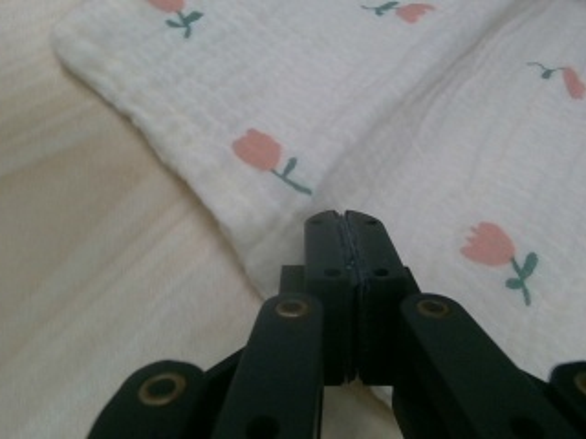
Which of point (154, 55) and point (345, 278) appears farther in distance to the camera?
point (154, 55)

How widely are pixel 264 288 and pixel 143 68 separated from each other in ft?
0.258

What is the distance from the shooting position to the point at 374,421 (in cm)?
8.8

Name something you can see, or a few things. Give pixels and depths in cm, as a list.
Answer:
- cloth (427, 147): 14.2 cm

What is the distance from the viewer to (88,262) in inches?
4.13

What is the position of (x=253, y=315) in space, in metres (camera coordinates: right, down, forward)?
(-0.009, 0.022, 0.093)

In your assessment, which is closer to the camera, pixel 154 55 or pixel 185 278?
pixel 185 278

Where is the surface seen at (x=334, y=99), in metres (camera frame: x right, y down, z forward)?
(0.015, -0.044, 0.144)

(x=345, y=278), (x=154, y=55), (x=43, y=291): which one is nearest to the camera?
(x=345, y=278)

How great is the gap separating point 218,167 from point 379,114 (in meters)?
0.065

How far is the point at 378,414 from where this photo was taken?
8.9 centimetres

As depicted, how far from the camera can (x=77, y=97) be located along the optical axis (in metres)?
0.125

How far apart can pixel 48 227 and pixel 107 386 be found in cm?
4.5

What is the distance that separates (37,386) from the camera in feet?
0.300

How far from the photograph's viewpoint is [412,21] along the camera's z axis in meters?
0.169

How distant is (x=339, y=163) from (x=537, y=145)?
9.2cm

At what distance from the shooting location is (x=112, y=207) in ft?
0.368

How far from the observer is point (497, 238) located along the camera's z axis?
12.3cm
